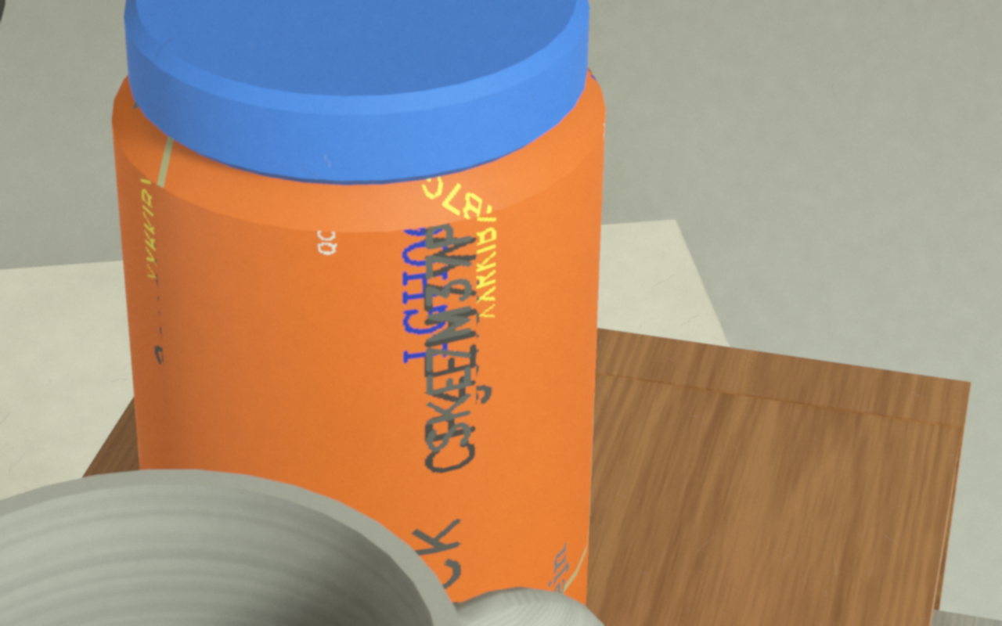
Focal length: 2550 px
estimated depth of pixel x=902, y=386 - 20.9 in.
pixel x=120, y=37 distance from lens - 140.7 in.
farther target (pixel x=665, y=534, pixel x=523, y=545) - Pixel x=665, y=534.
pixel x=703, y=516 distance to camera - 19.5 in.
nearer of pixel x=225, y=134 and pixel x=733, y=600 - Pixel x=225, y=134.
